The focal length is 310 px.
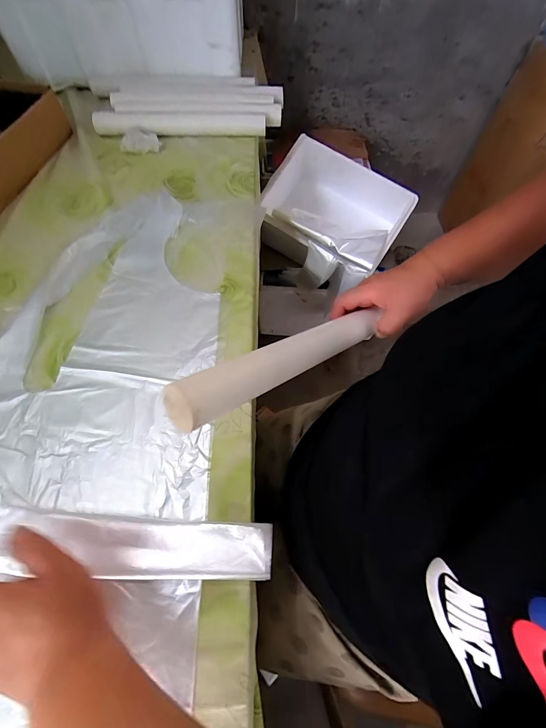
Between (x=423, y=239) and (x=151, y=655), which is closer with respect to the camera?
(x=151, y=655)

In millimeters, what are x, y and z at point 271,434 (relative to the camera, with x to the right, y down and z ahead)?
(-2, 118, 509)

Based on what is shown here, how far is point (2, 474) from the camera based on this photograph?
34.2 centimetres

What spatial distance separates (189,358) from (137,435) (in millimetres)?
118

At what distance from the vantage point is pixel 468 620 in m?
0.143

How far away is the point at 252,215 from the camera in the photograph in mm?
546

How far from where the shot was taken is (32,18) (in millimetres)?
583

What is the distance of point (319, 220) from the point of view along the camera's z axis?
0.968 metres

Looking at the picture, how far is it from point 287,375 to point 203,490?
164mm

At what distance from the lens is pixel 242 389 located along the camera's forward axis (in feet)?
0.828

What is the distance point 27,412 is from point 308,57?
1.337 m

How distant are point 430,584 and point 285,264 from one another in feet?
2.959

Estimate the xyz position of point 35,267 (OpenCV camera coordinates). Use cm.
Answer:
(-37.3, -15.2, 48.0)

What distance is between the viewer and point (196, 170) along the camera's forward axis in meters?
0.600

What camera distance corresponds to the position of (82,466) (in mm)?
350

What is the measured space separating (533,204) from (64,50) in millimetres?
918

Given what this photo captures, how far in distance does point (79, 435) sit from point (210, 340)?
7.77 inches

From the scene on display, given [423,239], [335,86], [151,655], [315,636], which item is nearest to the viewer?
[151,655]

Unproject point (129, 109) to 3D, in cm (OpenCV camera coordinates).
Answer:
(-28.4, -50.4, 60.4)

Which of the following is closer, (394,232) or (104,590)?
(104,590)

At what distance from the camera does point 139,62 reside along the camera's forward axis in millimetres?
660

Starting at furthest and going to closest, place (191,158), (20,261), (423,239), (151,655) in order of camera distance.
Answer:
(423,239) > (191,158) > (20,261) > (151,655)

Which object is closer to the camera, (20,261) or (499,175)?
(20,261)
